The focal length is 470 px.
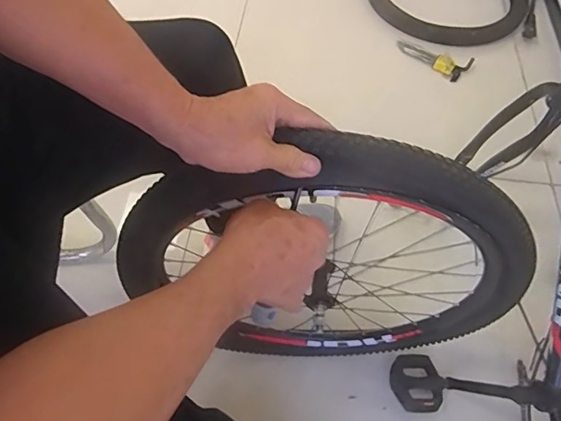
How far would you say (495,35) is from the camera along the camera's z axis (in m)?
1.372

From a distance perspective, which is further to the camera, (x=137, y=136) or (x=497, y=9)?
(x=497, y=9)

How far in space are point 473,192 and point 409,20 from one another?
108.2 cm

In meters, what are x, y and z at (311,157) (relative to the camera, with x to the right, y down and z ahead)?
(0.028, -0.048, 0.429)

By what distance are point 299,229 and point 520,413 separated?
2.053 ft

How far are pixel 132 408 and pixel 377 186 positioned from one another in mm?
286

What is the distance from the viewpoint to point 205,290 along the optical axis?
32.8 cm

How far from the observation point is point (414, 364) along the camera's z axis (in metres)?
0.810

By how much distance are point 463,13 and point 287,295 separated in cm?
132.3

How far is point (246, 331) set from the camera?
2.634ft

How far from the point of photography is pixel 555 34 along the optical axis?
4.394 ft

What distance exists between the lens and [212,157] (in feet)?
1.308

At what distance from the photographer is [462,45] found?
1.332 metres

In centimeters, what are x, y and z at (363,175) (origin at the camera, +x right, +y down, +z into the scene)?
(7.6, -3.2, 43.5)

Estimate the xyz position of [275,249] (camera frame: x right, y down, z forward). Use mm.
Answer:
(-4, 32, 387)

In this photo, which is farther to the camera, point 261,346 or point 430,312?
point 261,346

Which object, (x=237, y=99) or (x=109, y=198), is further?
(x=109, y=198)

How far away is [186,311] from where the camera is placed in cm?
31.2

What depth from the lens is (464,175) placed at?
0.445 m

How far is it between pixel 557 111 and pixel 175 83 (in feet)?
2.149

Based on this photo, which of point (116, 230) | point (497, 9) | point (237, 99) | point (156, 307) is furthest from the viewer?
point (497, 9)

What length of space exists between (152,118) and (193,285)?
14.4 centimetres

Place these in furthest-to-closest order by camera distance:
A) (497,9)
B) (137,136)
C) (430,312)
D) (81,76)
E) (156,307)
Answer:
(497,9), (430,312), (137,136), (81,76), (156,307)
